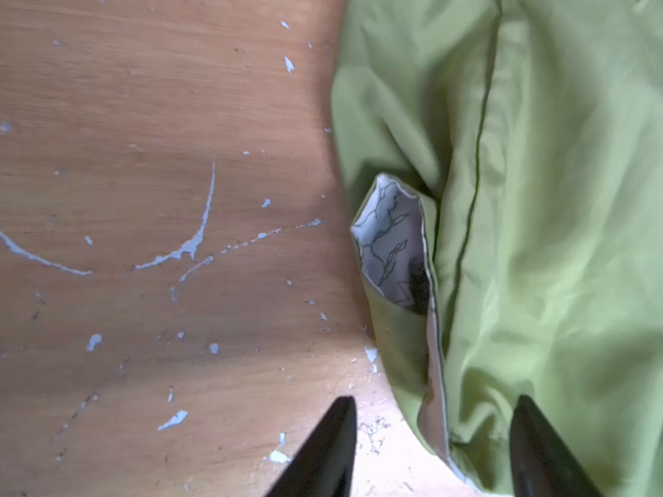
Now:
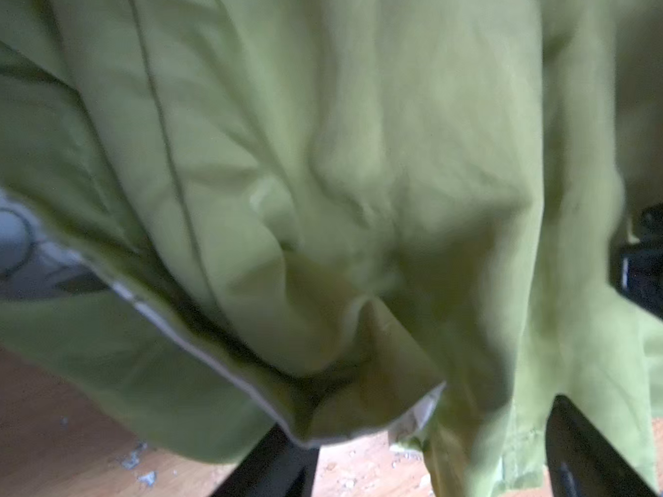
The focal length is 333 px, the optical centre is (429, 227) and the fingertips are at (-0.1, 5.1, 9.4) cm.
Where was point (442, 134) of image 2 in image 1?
[631, 280]
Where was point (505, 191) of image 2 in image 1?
out of view
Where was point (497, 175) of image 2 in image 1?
[662, 314]
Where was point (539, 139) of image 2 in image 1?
out of view
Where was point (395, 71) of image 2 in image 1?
[613, 238]
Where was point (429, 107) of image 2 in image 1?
[628, 262]
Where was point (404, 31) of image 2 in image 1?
[627, 219]
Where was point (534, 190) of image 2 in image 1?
out of view
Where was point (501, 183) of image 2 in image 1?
out of view
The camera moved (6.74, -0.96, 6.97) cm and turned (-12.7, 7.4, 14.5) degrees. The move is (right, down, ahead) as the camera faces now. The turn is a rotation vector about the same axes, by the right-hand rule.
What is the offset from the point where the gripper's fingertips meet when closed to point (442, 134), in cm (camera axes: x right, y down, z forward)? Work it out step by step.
Same point in image 1: (631, 280)
Lens distortion: small
With the camera's turn undone = (631, 280) rotated by (12.7, -7.4, -14.5) degrees = (575, 162)
Shift in x = 575 - 442 = 133 px
Pixels from centre = 575 - 429 = 146 px
Depth = (focal length · move right - pixels from centre · move ahead) / shift = (333 · 6.74 - 146 · 6.97) / 133 = (2244.42 - 1017.62) / 133 = 1226.8 / 133 = 9.2 cm
Right of the camera ≈ 0.4 cm
Down from the camera ≈ -2.4 cm
Offset = (right, down, depth) - fingertips = (0.4, -2.4, 9.2) - (-0.1, 5.1, 9.4) = (0.5, -7.5, -0.2) cm
Between the fingers? no
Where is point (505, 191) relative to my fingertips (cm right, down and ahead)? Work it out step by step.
Same point in image 1: out of view, so can't triangulate
Depth by eye ≈ 9.6 cm
Right of the camera = (x - centre x) · depth / focal length = (505 - 429) · 9.6 / 333 = 2.2 cm
Down from the camera = (y - centre y) · depth / focal length = (191 - 227) · 9.6 / 333 = -1.0 cm
Offset = (right, down, depth) - fingertips = (2.2, -1.0, 9.6) - (-0.1, 5.1, 9.4) = (2.3, -6.1, 0.2) cm
Between the fingers? no
